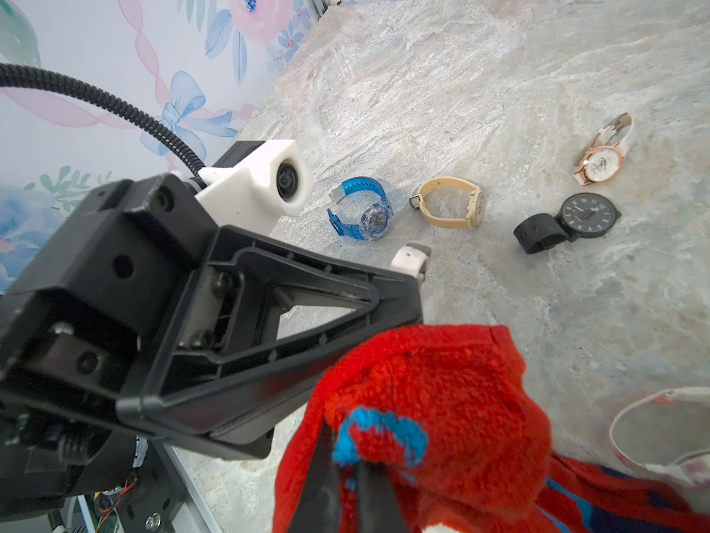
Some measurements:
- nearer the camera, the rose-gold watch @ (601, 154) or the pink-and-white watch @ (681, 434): the pink-and-white watch
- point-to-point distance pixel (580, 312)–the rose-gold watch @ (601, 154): 13.3 cm
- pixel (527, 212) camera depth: 28.6 cm
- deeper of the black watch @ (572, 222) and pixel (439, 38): pixel (439, 38)
